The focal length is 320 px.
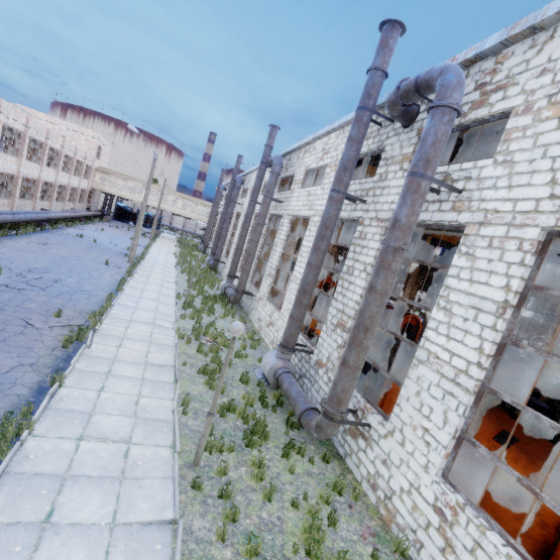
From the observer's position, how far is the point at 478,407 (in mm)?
6371

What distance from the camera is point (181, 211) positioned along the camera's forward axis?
178ft

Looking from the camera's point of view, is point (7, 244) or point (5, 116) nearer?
point (7, 244)

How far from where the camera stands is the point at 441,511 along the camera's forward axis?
20.5 ft

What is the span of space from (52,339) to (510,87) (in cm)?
1438

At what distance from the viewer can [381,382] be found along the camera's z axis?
14.2 m

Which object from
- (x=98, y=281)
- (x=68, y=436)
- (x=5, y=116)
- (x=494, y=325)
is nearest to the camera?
(x=494, y=325)

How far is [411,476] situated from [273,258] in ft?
45.9

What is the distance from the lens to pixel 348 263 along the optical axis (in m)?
11.6

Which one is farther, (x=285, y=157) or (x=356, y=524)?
(x=285, y=157)

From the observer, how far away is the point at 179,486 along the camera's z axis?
21.0 feet

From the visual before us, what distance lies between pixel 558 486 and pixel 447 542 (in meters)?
3.07

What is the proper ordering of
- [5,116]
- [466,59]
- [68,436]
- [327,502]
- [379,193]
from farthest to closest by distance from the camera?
[5,116] > [379,193] > [466,59] > [327,502] > [68,436]

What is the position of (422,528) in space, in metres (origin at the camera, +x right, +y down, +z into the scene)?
(2.86, 5.01, 6.50)

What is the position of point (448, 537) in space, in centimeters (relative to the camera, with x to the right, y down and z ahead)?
(311, 477, 600)

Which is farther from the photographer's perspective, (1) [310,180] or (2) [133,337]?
(1) [310,180]

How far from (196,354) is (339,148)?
1093cm

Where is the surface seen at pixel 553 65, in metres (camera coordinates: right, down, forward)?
(5.29, -4.16, 6.63)

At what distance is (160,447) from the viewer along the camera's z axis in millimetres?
7296

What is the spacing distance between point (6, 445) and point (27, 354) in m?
4.13

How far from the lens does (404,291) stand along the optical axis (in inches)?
1337

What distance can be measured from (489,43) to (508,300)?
614 centimetres

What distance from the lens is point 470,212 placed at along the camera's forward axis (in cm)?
746
